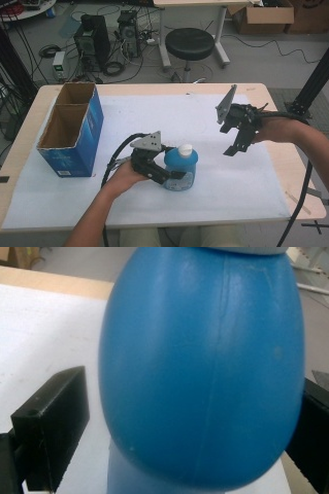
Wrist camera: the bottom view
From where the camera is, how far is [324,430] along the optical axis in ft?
0.240

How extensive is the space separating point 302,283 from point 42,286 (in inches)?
104.93

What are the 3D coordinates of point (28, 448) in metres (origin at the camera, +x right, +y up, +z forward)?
(-0.037, -0.021, 0.066)

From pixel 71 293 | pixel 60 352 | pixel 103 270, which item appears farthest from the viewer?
pixel 103 270

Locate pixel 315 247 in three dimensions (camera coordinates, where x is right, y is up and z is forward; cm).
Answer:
(170.0, 138.7, 292.7)

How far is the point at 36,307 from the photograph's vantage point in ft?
1.168

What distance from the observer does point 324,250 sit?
9.171 feet

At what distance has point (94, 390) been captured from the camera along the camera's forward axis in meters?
0.253

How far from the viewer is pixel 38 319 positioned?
1.097ft

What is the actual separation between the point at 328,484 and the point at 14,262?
2236mm

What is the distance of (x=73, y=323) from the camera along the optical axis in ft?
1.106

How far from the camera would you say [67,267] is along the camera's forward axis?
82.03 inches

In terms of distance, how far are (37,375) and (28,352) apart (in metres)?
0.043

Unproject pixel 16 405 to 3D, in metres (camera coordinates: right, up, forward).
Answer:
(-0.136, -0.032, 0.222)

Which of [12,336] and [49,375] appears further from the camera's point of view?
[12,336]

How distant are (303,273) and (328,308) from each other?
76.0cm

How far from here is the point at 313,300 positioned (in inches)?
89.20

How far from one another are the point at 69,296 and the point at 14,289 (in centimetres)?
8.9

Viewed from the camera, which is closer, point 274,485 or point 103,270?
point 274,485

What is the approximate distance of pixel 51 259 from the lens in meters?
2.163

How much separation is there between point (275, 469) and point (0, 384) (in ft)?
0.872

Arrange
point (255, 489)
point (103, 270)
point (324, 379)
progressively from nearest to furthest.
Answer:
point (255, 489) < point (324, 379) < point (103, 270)

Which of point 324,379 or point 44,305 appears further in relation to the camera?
point 324,379
